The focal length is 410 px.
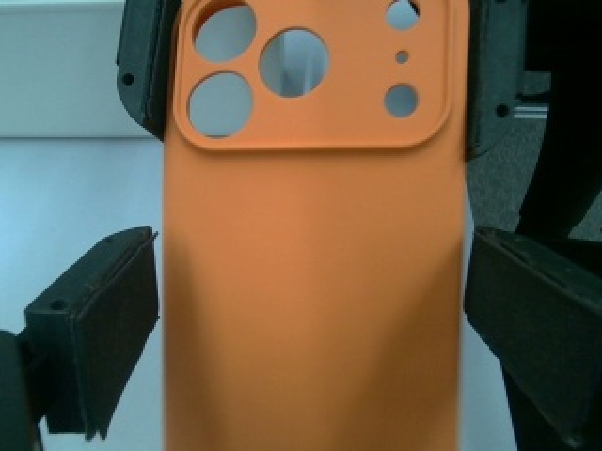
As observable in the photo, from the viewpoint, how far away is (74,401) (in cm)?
6.1

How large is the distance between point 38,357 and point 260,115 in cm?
6.3

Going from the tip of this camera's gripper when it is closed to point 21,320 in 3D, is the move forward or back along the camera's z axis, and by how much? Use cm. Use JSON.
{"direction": "forward", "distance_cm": 7.9}

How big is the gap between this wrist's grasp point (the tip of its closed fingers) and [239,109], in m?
0.146

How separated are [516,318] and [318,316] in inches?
1.50

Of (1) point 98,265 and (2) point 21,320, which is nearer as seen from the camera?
(1) point 98,265

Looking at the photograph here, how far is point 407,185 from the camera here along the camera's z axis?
3.52 inches

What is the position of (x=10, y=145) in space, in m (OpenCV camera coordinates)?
(-0.198, -0.055, 0.262)

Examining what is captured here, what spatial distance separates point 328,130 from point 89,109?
206 mm

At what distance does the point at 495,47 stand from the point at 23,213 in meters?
0.251

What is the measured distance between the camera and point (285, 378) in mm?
92

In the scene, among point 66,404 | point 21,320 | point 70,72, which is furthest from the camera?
point 70,72

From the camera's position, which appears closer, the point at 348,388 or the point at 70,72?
the point at 348,388

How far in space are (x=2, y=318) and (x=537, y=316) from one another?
0.749 ft

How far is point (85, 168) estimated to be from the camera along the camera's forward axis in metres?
0.250

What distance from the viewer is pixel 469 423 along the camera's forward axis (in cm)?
16.9

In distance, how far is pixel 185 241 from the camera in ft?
0.304

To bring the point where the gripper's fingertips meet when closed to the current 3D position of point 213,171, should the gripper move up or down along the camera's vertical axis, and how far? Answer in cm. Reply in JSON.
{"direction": "up", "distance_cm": 2.0}

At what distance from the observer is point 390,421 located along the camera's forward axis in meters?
0.092

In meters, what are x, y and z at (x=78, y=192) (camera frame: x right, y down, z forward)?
(-0.137, -0.020, 0.239)

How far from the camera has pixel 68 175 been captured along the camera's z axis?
0.809 ft

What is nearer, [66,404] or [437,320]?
[66,404]

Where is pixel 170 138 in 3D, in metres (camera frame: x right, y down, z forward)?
(-0.031, -0.021, 0.094)

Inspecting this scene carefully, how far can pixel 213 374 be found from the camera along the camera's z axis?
3.70 inches

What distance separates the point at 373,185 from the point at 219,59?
14.9 centimetres

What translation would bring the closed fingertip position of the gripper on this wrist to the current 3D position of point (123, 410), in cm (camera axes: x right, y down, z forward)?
(-7.7, 7.3, 5.7)

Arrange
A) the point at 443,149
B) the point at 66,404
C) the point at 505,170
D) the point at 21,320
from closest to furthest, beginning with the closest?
the point at 66,404 → the point at 443,149 → the point at 21,320 → the point at 505,170
